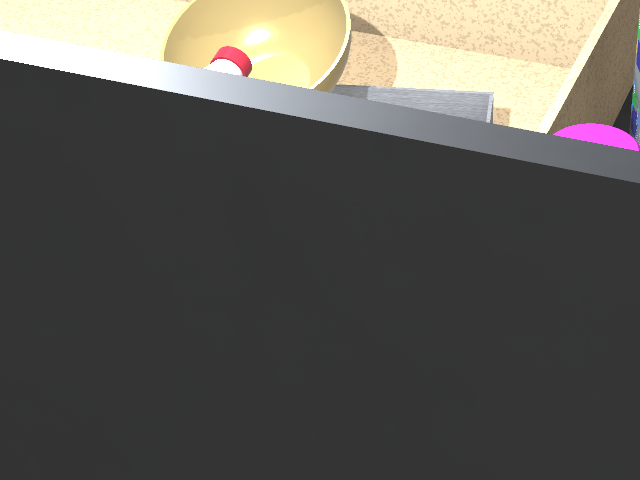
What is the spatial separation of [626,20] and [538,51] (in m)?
0.12

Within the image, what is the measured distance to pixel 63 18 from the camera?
1.68 metres

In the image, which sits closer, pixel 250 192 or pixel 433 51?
pixel 250 192

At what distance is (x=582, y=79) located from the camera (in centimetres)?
136.3

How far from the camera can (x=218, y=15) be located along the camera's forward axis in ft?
4.97

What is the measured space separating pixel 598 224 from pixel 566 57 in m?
0.92

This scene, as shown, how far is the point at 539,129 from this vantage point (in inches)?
50.82

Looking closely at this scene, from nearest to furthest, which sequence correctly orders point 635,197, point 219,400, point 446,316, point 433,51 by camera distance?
point 635,197, point 446,316, point 219,400, point 433,51

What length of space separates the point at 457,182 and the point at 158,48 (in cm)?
97.3

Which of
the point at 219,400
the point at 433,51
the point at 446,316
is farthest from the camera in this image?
the point at 433,51

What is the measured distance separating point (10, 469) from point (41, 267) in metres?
0.13

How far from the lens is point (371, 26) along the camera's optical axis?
1.63 metres

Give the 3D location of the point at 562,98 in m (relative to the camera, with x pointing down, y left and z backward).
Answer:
(-0.101, -0.173, -1.323)

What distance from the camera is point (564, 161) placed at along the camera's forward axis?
0.67 m

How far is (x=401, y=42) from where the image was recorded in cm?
162.5

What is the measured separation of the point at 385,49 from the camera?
1616mm

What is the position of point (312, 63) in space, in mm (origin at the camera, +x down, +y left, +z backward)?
(-142, 6, -1499)

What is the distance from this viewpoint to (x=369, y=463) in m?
0.79

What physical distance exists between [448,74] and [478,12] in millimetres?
60

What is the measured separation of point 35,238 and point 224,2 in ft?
2.47

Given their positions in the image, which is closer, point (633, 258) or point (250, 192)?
point (633, 258)

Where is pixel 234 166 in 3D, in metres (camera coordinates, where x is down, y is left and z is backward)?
(-0.029, 0.033, -0.723)
